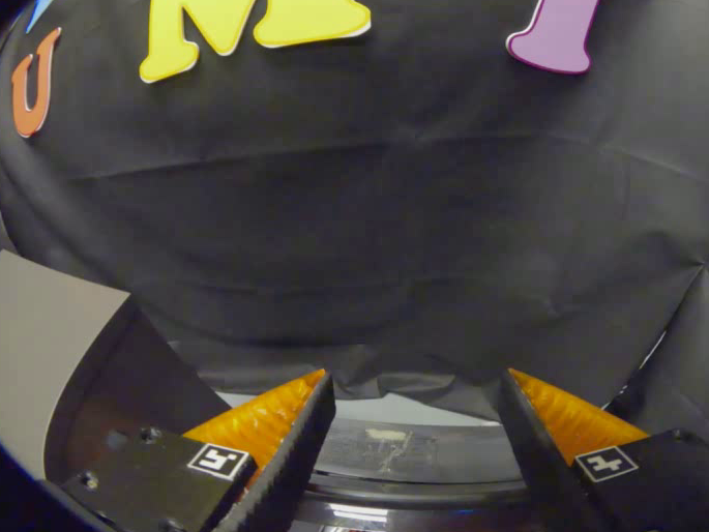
In camera coordinates, the spot at (x=445, y=51) has a depth of 0.313 meters.
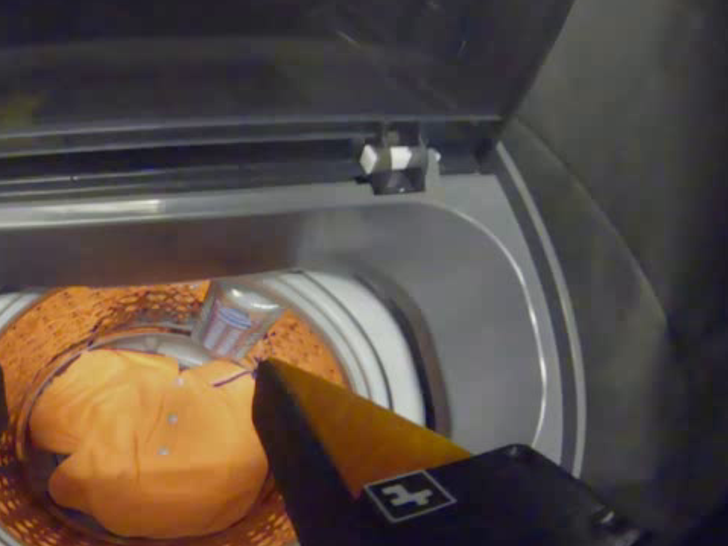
In camera coordinates, the open grey top-loading washing machine near (x=449, y=268) has a depth of 0.245 meters.
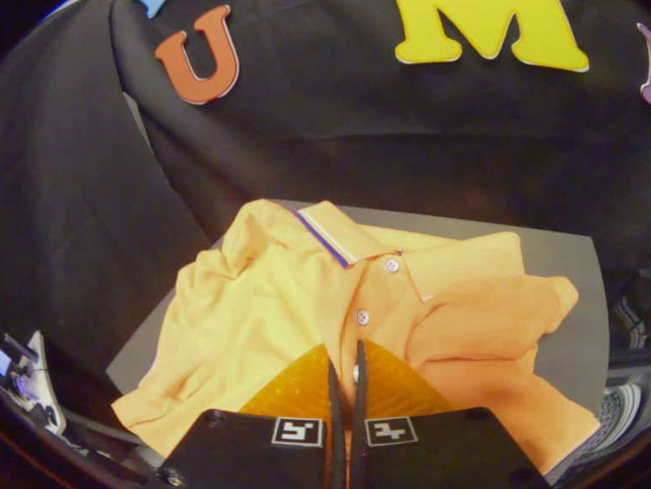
In camera coordinates, the spot at (x=498, y=126) has a depth of 0.391 meters.
